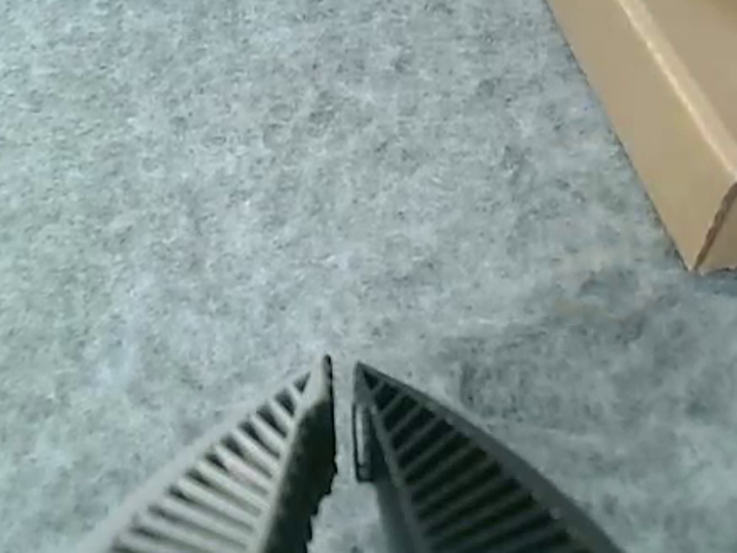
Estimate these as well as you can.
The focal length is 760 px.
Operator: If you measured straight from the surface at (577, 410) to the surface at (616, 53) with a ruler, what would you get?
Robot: 9.0 centimeters
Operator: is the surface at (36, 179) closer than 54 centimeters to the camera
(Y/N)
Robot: Y
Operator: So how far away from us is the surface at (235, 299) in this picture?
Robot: 19.5 centimeters
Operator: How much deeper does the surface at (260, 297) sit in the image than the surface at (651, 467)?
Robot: 3.0 centimeters
